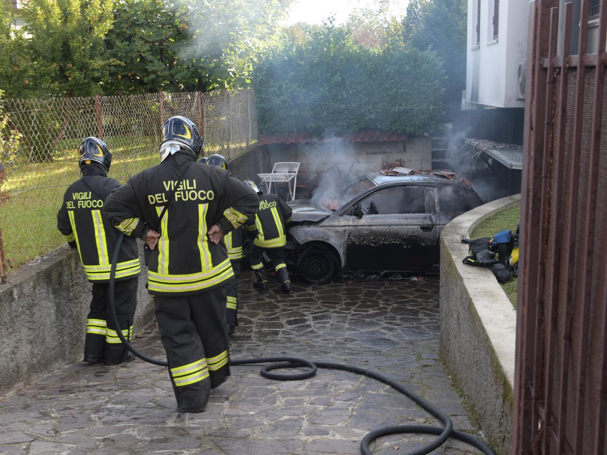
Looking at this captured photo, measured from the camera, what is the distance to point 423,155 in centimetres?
1761

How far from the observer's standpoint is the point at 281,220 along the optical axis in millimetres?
8848

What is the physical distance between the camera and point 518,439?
2.55m

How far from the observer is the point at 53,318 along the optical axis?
5.97 m

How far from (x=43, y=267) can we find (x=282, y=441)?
304 cm

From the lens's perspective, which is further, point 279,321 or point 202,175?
point 279,321

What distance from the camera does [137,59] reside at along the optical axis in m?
15.2

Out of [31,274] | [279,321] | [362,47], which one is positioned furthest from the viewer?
[362,47]

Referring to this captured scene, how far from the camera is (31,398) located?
199 inches

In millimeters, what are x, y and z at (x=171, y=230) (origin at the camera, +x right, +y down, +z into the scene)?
(-947, 20, 4640)

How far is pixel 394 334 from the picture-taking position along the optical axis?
7.53 m

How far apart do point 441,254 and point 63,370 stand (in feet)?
13.6

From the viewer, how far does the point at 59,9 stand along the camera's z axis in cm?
1347

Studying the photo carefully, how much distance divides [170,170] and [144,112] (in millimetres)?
5009

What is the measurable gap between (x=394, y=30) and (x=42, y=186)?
2898 cm

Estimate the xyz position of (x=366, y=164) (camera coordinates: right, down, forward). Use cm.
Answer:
(171, -171, 1757)

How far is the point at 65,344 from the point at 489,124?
447 inches

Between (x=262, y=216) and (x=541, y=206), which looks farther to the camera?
(x=262, y=216)

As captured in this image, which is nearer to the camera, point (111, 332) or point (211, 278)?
point (211, 278)

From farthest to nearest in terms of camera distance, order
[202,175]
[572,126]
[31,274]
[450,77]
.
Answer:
[450,77]
[31,274]
[202,175]
[572,126]

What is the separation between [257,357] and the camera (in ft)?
20.8

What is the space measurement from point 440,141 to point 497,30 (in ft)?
17.9

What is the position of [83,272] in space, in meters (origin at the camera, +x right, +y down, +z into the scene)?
(-2.26, 0.47, 6.61)
